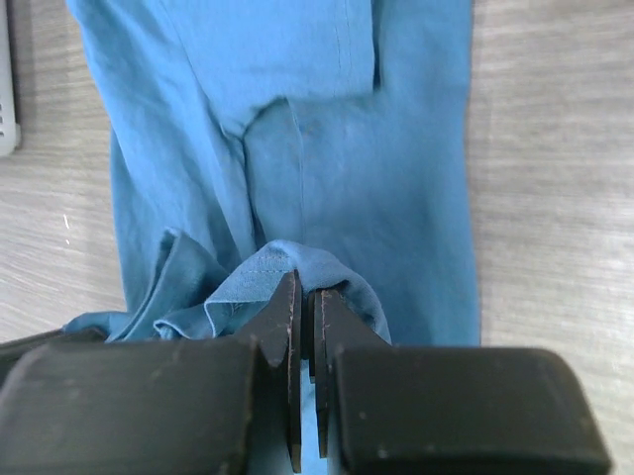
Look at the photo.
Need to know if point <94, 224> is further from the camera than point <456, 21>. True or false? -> True
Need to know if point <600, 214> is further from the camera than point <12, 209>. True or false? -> False
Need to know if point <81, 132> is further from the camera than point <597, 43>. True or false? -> True
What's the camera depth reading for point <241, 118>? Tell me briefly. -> The distance from the camera to point <241, 118> is 8.6 inches.
